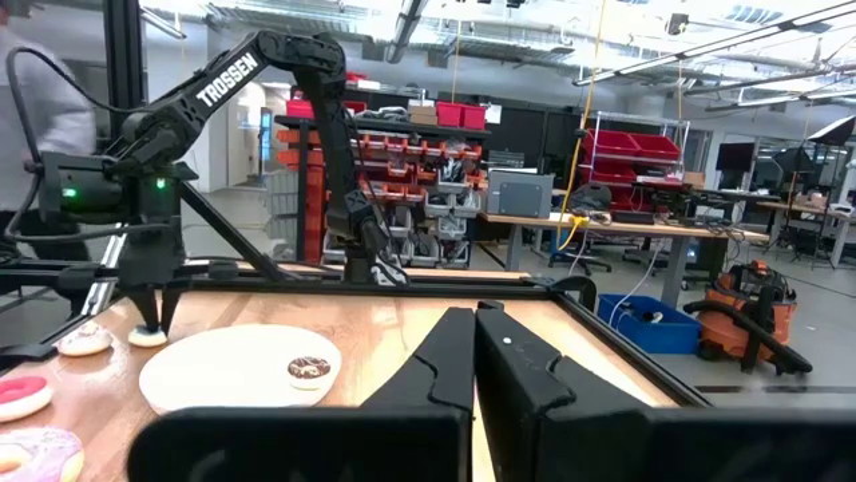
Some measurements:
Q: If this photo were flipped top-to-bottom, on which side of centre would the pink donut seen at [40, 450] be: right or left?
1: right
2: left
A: 2: left
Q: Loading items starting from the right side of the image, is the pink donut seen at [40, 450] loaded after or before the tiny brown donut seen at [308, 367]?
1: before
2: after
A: 2: after
